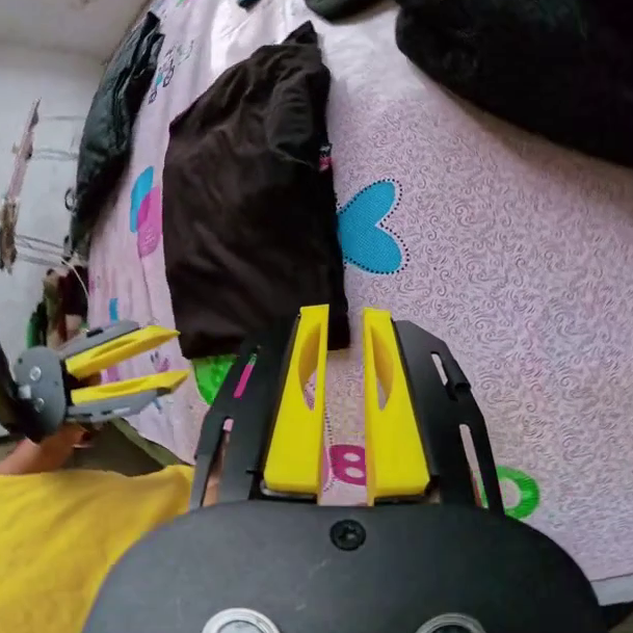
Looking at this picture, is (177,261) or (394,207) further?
(177,261)

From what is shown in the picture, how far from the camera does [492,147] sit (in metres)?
0.191

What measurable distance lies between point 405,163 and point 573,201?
0.490 feet

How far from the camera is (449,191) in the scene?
21.7cm

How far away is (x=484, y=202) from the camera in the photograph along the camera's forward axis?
20.1cm

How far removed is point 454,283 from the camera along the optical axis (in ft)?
0.729

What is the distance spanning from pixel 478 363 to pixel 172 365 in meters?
0.538

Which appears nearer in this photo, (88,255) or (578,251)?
(578,251)

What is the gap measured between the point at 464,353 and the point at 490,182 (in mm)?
144

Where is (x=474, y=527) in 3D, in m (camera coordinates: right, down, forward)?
(0.029, 0.041, 0.042)

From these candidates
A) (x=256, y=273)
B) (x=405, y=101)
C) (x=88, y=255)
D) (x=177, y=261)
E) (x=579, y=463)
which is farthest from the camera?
(x=88, y=255)

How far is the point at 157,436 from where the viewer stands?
2.107ft

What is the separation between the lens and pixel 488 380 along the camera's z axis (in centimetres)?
20.4

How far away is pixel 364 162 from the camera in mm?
264

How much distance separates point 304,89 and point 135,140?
2.590 feet

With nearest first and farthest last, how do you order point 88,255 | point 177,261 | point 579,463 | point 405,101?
1. point 579,463
2. point 405,101
3. point 177,261
4. point 88,255

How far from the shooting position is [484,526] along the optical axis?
0.042 metres

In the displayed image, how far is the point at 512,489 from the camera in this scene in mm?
182

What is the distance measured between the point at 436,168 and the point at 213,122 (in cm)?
33.6

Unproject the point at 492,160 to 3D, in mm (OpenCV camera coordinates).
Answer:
(144, -129, 193)

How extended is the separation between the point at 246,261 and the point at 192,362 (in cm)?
22.2

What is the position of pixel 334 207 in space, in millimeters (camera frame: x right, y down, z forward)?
(17, -111, 285)

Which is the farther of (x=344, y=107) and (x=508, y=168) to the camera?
(x=344, y=107)
